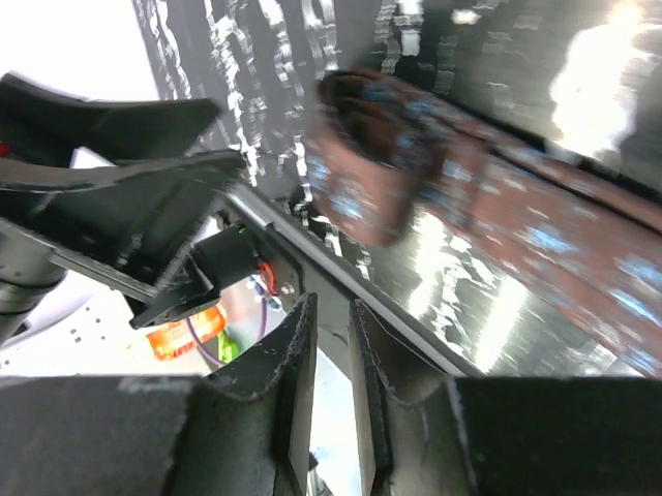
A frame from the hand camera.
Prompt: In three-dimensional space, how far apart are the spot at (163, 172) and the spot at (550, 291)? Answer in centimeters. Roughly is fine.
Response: approx 19 centimeters

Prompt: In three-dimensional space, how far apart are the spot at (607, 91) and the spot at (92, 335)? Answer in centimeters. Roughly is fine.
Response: approx 46 centimeters

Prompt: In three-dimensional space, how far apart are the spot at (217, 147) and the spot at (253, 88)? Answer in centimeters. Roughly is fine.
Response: approx 14 centimeters

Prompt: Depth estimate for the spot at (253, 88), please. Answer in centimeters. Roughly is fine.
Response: Close to 34 centimeters.

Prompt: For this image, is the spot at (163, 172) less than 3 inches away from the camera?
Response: No.

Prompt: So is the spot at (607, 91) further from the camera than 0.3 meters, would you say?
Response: No.

